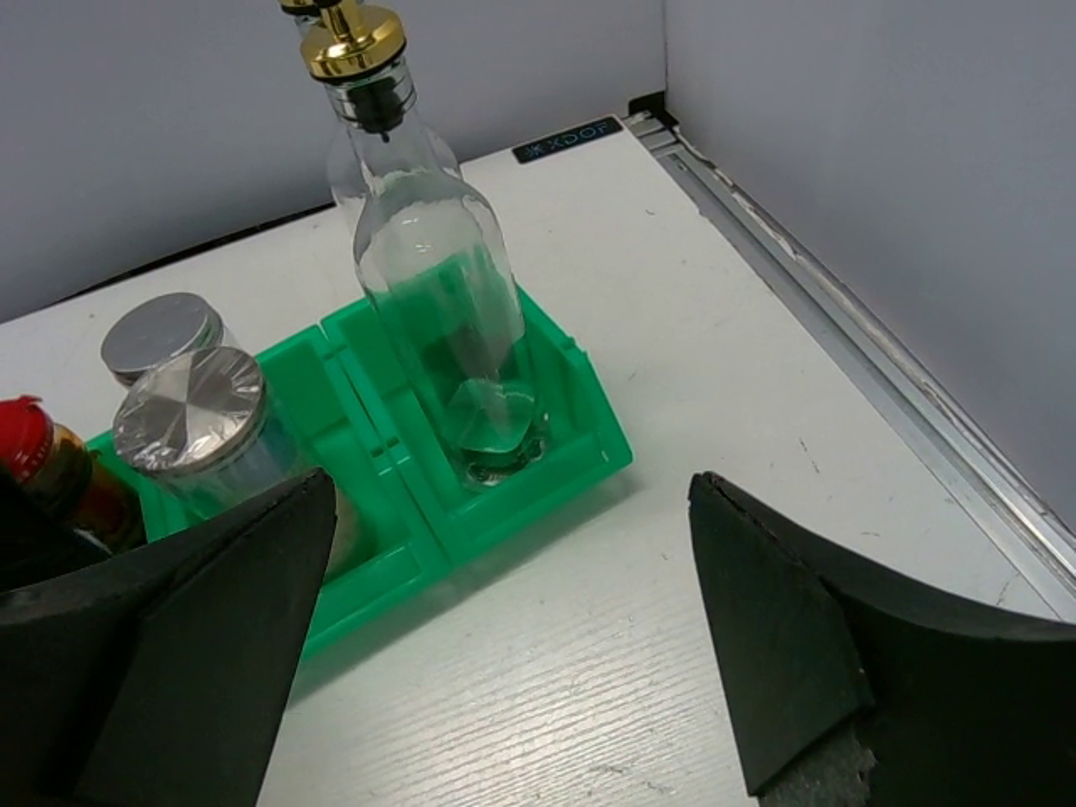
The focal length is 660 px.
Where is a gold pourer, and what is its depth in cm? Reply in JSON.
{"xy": [357, 41], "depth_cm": 20.8}
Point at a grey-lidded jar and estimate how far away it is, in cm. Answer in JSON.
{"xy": [170, 327], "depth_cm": 33.0}
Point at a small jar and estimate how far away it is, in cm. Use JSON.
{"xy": [61, 474], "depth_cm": 33.3}
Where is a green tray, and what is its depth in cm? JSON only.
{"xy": [589, 449], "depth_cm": 37.6}
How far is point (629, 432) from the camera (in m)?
0.430
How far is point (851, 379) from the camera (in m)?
0.439
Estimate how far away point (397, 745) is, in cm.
33.5
